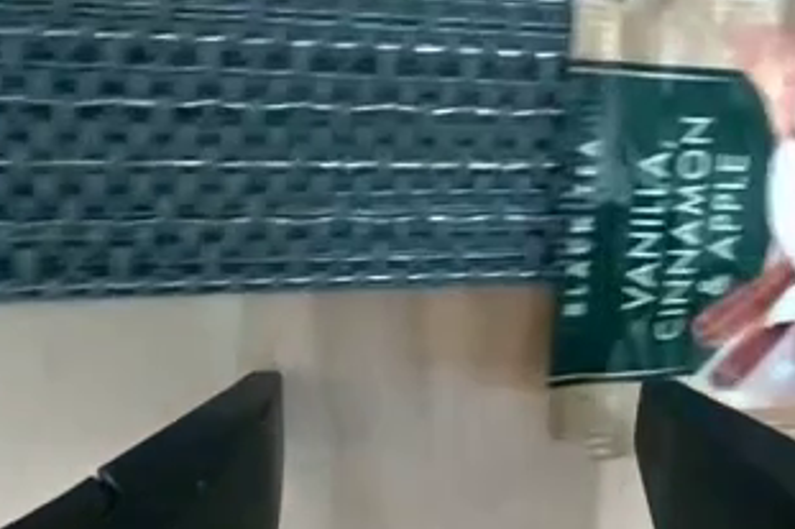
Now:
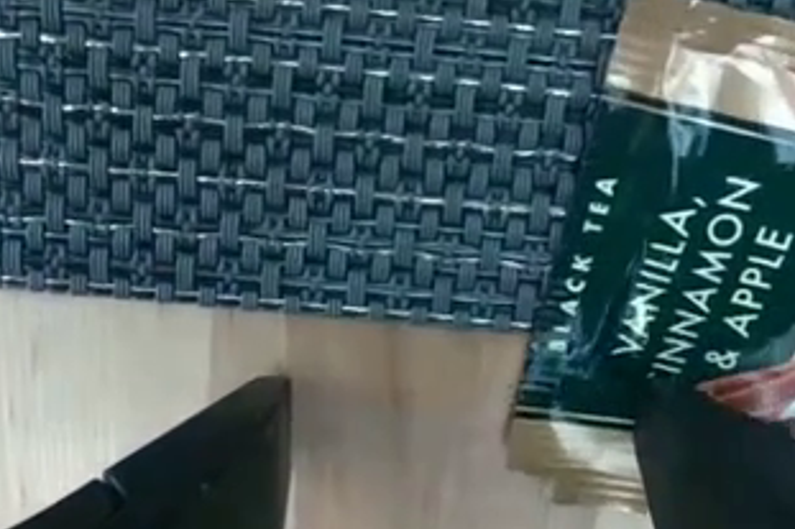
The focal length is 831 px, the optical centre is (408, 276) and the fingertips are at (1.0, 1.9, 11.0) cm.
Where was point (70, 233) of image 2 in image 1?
[89, 235]
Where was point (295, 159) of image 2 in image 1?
[316, 137]
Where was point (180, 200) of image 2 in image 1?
[203, 188]
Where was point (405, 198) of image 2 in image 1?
[419, 165]
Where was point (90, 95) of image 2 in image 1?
[105, 89]
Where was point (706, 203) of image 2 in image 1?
[674, 144]
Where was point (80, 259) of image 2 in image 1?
[100, 260]
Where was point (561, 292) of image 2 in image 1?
[569, 252]
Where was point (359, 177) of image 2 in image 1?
[377, 149]
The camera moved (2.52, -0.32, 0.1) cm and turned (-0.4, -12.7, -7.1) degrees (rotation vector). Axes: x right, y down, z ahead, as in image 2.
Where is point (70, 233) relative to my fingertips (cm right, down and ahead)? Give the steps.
In image 1: (89, 235)
Lens distortion: small
With the camera's turn undone = (89, 235) rotated by (0.4, 12.7, 7.1) degrees = (294, 206)
Shift in x = 294 - 70 = 224 px
Pixels from centre = 294 - 408 = -114 px
Depth = (focal length × move right - pixels from centre × move ahead) / shift = (831 × 2.52 - (-114) × 0.1) / 224 = (2094.12 - (-11.4)) / 224 = 2105.52 / 224 = 9.4 cm
Right of the camera = (x - centre x) × depth / focal length = (70 - 408) × 9.4 / 831 = -3.8 cm
Down from the camera = (y - centre y) × depth / focal length = (233 - 276) × 9.4 / 831 = -0.5 cm
Offset = (right, down, depth) - fingertips = (-3.8, -0.5, 9.4) - (1.0, 1.9, 11.0) = (-4.8, -2.4, -1.6) cm
Between the fingers? no
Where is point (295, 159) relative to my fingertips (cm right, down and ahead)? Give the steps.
In image 1: (316, 137)
Lens distortion: small
With the camera's turn undone = (316, 137) rotated by (0.4, 12.7, 7.1) degrees = (519, 132)
Shift in x = 519 - 295 = 224 px
Pixels from centre = 519 - 408 = 111 px
Depth = (focal length × move right - pixels from centre × move ahead) / shift = (831 × 2.52 - 111 × 0.1) / 224 = (2094.12 - 11.1) / 224 = 2083.02 / 224 = 9.3 cm
Right of the camera = (x - centre x) × depth / focal length = (295 - 408) × 9.3 / 831 = -1.3 cm
Down from the camera = (y - centre y) × depth / focal length = (159 - 276) × 9.3 / 831 = -1.3 cm
Offset = (right, down, depth) - fingertips = (-1.3, -1.3, 9.3) - (1.0, 1.9, 11.0) = (-2.3, -3.2, -1.7) cm
Between the fingers? no
